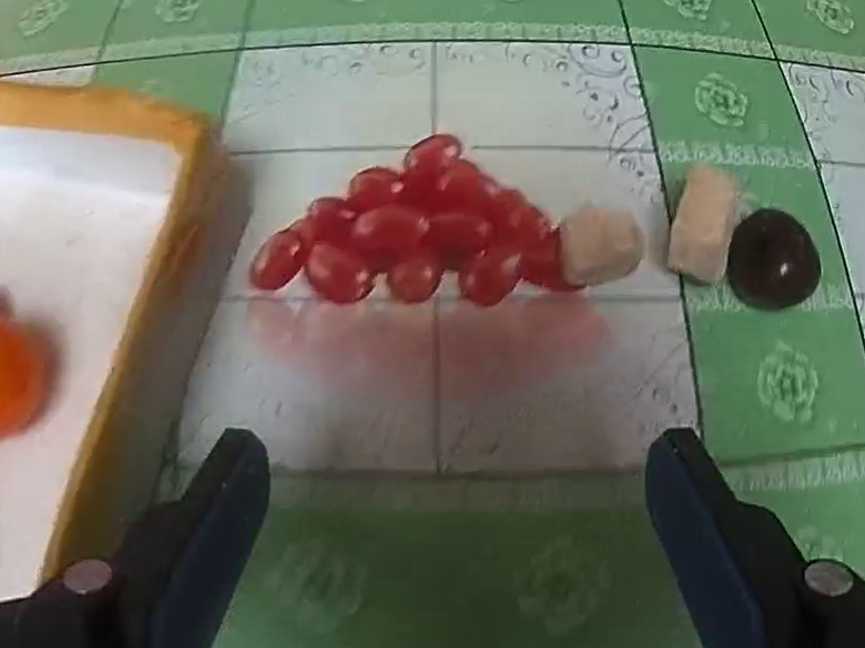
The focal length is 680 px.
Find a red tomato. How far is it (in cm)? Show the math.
Position in the image: (338, 275)
Edge pixels: (306, 259), (370, 291)
Size in pixels = sqrt((370 - 306)**2 + (291 - 259)**2) = 72 px
Physical size ~ 2.0 cm
Depth = focal length * physical size / size in pixels = 680 * 2.0 / 72 = 18.9 cm
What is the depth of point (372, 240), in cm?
18.7
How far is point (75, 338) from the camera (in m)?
0.171
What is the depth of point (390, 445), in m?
0.161
